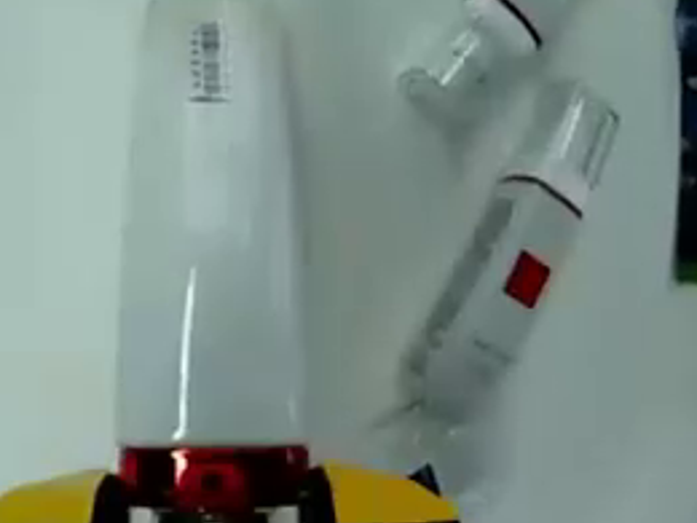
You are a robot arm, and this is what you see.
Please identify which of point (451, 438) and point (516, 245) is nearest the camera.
point (516, 245)
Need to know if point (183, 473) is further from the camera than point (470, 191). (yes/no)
no
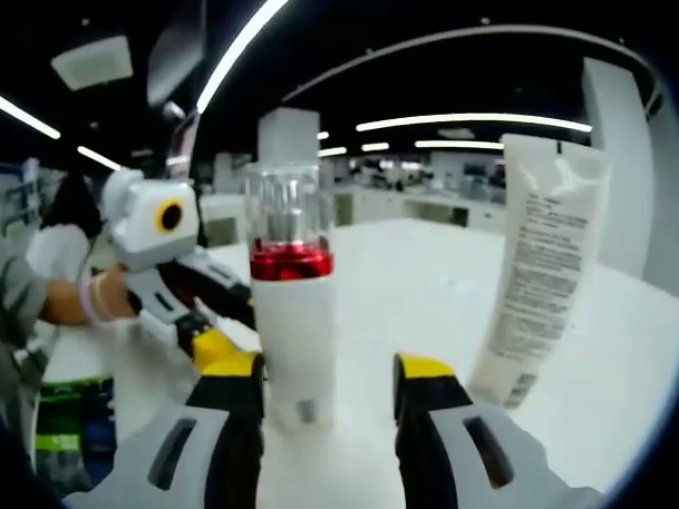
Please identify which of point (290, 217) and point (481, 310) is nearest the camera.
point (290, 217)
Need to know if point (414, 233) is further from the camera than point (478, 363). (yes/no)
yes
